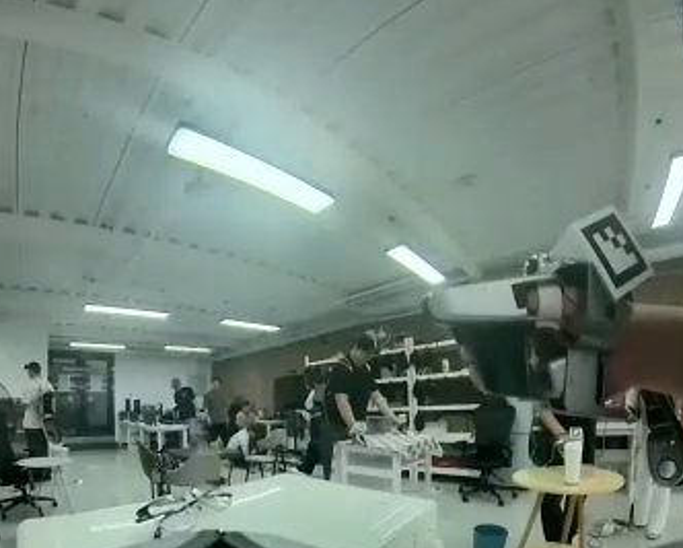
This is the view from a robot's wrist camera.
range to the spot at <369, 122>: 2.240m.
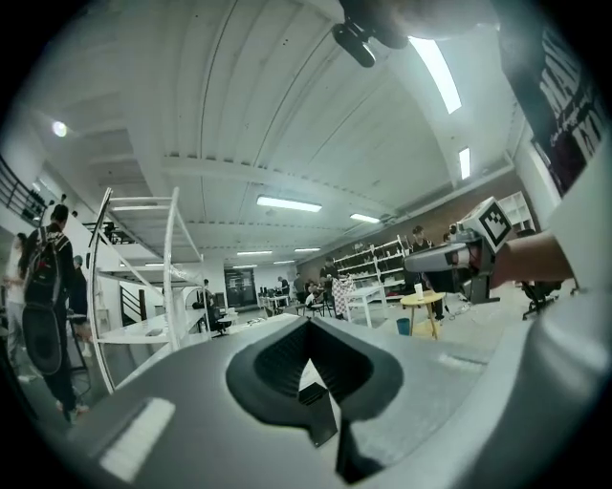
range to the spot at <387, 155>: 1.963m.
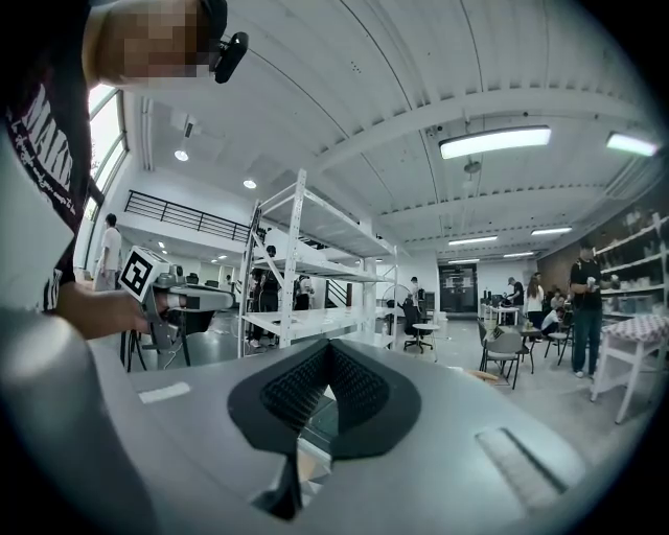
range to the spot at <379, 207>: 3.025m.
